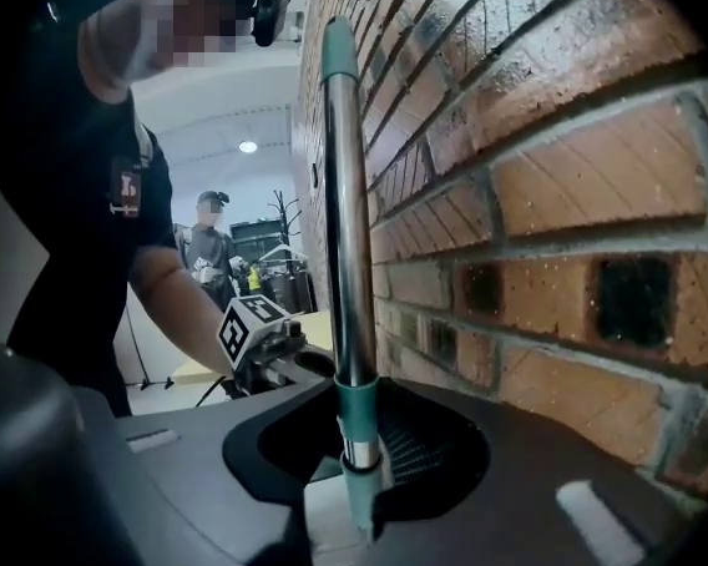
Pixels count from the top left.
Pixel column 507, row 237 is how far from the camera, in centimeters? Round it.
10 centimetres
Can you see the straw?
no
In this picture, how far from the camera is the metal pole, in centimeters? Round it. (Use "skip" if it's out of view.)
9 centimetres
